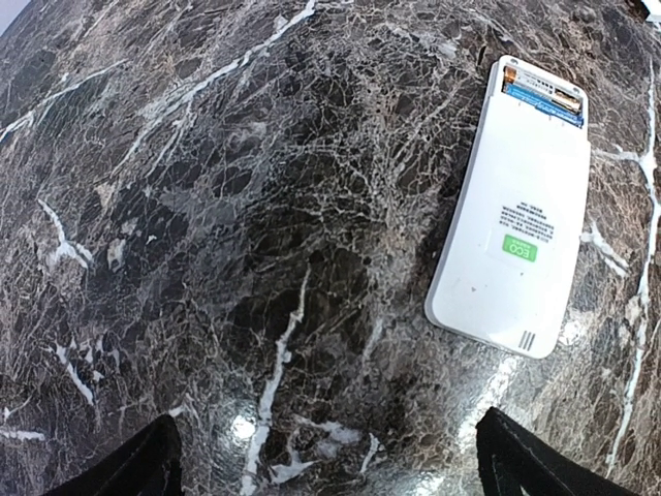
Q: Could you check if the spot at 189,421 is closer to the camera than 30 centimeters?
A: Yes.
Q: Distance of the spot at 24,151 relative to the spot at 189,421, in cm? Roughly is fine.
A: Looks like 22 centimeters.
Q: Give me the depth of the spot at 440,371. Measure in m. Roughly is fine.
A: Maybe 0.13 meters.
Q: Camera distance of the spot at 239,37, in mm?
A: Depth: 177 millimeters.
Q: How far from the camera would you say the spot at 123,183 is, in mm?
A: Somewhere near 165 millimeters.
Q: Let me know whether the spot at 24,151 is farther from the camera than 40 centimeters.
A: No.
